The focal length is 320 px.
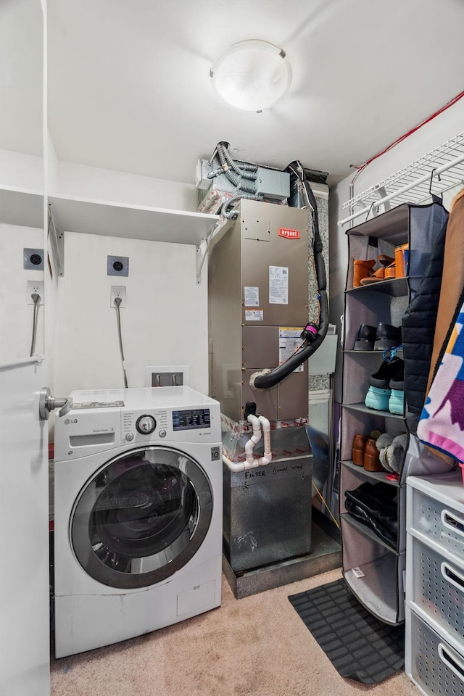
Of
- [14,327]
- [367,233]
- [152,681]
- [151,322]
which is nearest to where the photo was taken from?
[14,327]

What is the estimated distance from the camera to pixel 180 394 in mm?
1906

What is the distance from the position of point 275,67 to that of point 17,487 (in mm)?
1765

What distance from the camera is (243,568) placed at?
1.80 metres

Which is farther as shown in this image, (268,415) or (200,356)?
(200,356)

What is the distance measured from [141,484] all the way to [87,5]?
6.33 ft

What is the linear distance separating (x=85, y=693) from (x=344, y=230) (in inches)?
111

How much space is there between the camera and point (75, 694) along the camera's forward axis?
1.23 meters

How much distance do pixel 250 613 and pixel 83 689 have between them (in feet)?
2.51

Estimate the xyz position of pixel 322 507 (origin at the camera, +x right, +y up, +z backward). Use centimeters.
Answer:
(65, -114, -228)

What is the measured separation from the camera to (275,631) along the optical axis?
4.93 ft

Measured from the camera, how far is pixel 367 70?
4.83ft

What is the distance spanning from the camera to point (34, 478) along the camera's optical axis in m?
0.76

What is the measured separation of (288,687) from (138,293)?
2.16 metres

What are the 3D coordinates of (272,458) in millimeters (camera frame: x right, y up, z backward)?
(238, -653, -1881)

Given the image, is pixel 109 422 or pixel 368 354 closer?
pixel 109 422

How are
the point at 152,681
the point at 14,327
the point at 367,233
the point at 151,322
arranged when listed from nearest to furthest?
the point at 14,327 < the point at 152,681 < the point at 367,233 < the point at 151,322

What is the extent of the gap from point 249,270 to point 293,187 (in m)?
0.81

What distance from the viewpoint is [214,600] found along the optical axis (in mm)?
1595

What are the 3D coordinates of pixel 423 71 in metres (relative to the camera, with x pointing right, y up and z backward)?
(0.88, 1.27, -1.46)

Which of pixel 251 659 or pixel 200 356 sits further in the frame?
pixel 200 356

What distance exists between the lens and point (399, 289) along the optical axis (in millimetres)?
1596

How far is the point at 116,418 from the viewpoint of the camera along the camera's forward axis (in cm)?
141
